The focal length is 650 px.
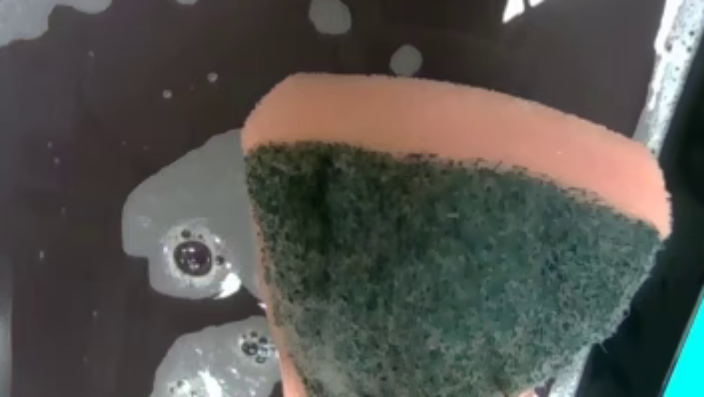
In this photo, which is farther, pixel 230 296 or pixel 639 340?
pixel 230 296

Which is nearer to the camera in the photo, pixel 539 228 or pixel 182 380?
pixel 539 228

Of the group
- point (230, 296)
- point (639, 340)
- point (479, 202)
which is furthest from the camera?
point (230, 296)

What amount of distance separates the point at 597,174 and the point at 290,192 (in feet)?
0.14

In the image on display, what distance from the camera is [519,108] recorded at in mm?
89

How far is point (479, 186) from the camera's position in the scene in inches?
3.24

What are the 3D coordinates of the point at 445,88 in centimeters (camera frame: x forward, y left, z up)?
(9.0, -1.3, 1.5)

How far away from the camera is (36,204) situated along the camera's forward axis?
17.7 cm

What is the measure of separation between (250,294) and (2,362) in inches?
3.00

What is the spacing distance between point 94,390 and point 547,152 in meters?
0.16

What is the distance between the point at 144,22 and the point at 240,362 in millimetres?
93

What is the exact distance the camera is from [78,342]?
7.46 inches

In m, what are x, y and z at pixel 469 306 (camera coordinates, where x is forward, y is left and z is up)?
(0.085, -0.016, -0.014)

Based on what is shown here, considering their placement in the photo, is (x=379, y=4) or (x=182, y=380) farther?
(x=182, y=380)

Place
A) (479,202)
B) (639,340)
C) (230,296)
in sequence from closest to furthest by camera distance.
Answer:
(479,202), (639,340), (230,296)

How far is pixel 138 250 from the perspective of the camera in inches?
7.02

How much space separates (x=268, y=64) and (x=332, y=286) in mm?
84

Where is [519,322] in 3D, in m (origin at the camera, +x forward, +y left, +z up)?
(0.087, -0.023, -0.017)

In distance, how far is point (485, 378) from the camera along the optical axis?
88mm

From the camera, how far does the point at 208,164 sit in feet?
0.55

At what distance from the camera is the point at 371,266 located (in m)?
0.09

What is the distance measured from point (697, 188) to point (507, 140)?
0.07 meters

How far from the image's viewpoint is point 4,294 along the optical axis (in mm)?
186
